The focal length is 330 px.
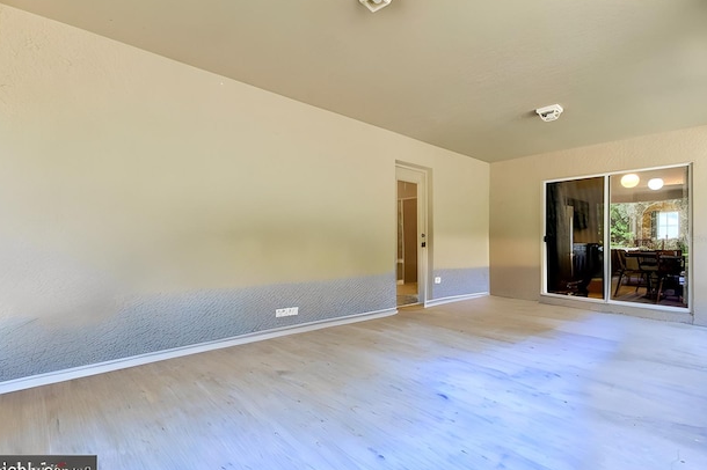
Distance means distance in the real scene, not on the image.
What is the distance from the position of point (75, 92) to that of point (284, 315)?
261cm

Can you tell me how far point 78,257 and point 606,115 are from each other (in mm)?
5507

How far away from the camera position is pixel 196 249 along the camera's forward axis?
2.99 metres

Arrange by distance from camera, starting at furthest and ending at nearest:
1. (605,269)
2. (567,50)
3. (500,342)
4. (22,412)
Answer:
(605,269) > (500,342) > (567,50) > (22,412)

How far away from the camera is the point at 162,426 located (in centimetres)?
177

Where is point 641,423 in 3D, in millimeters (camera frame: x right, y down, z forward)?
(1608, 1054, 1879)

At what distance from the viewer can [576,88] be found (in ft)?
11.0

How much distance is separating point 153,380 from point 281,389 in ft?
3.14

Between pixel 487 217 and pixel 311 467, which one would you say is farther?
pixel 487 217

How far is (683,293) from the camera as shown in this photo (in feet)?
14.6

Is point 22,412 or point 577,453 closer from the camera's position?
point 577,453

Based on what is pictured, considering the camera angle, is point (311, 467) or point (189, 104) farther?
point (189, 104)

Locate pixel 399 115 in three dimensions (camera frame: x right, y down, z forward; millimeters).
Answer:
(559, -1473, 4108)

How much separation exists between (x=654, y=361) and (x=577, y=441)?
1840 mm

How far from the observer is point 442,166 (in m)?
5.54

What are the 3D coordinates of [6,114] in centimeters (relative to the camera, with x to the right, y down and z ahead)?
(-237, -83, 223)

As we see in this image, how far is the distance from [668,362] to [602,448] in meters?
1.87

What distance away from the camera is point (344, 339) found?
135 inches

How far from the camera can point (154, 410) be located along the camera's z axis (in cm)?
194

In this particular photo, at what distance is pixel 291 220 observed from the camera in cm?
365

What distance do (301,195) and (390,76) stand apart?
4.97 feet

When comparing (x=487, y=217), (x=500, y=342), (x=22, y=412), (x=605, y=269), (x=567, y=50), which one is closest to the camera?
(x=22, y=412)

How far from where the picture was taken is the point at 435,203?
541 centimetres
